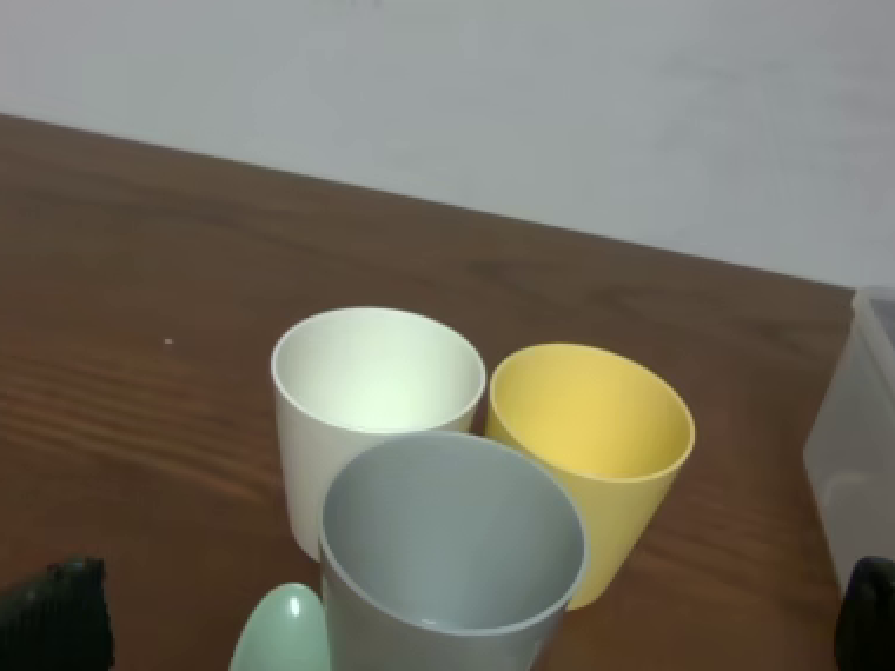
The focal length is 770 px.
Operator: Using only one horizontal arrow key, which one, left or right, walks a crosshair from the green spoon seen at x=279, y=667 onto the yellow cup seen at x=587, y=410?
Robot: right
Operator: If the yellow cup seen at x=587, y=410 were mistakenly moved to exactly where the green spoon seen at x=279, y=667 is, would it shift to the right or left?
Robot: left
